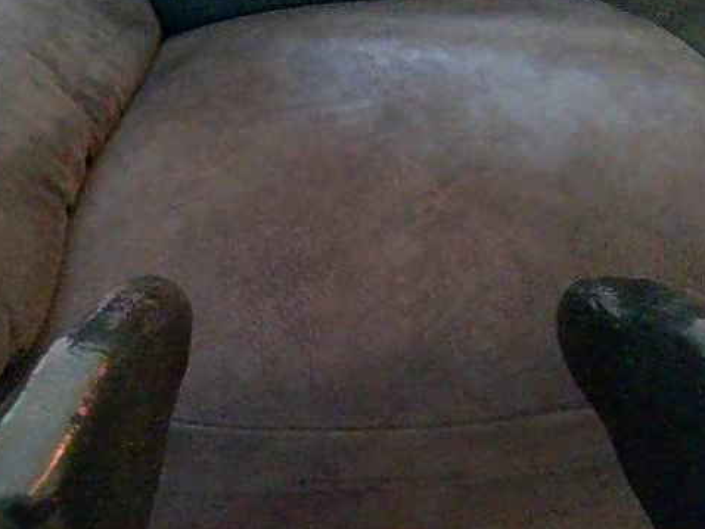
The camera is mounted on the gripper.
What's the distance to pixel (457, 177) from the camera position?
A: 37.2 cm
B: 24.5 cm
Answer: A
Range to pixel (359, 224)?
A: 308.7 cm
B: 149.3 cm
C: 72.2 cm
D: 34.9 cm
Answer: D
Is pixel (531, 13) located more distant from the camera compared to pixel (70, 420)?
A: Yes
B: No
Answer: A
